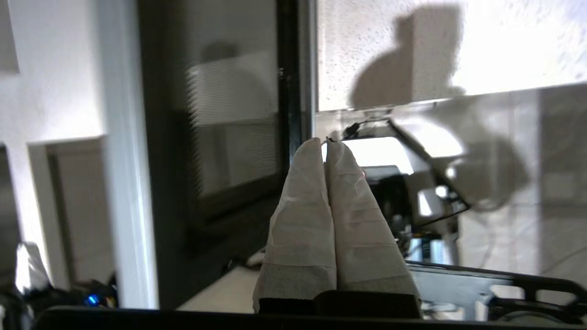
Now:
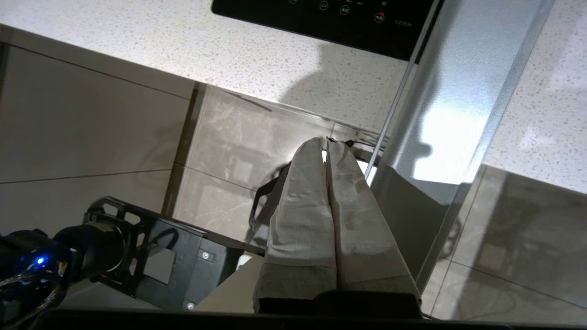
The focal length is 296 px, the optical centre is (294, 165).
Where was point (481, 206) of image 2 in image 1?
[523, 135]
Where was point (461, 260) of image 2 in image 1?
[523, 201]
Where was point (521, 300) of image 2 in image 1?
out of view
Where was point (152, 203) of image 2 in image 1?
hidden
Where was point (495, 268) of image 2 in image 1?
[569, 197]
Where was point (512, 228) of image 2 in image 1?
[571, 147]
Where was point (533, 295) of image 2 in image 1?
out of view
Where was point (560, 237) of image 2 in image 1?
out of view
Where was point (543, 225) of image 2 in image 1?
out of view
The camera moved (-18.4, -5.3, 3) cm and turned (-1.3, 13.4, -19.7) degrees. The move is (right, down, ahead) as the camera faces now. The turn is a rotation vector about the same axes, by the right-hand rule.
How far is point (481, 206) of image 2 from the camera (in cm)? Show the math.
Match in image 1: (523, 135)
Lens distortion: small
Corrected for the turn = (523, 135) rotated by (1.3, -13.4, 19.7) degrees = (427, 190)
Shift in x = 427 - 481 = -54 px
Pixels from centre = 427 - 294 = 133 px
Depth = (focal length × move right - pixels from centre × move ahead) / shift = (296 × (-18.4) - 133 × 3) / (-54) = (-5446.4 - 399) / (-54) = -5845.4 / (-54) = 108.2 cm
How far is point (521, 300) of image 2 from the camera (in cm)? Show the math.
Match in image 1: out of view, so can't triangulate
Depth by eye ≈ 107.7 cm
